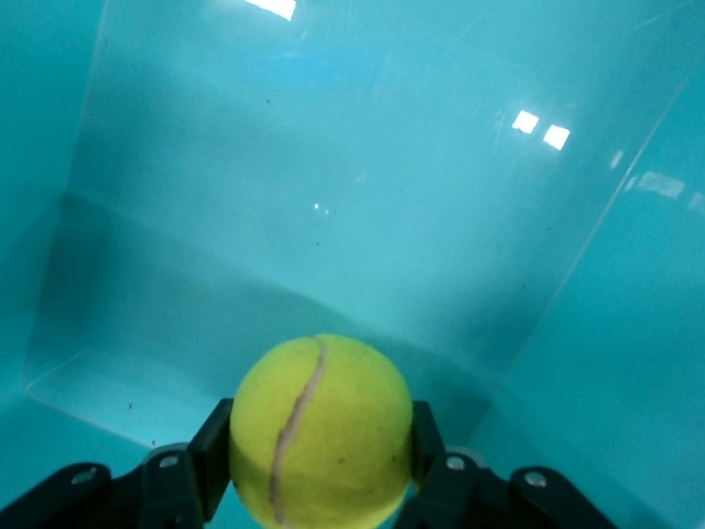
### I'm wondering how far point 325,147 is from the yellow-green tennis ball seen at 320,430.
11.6 cm.

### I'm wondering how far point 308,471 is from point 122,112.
16.5 cm.

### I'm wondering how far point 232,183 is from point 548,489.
16.3 cm.

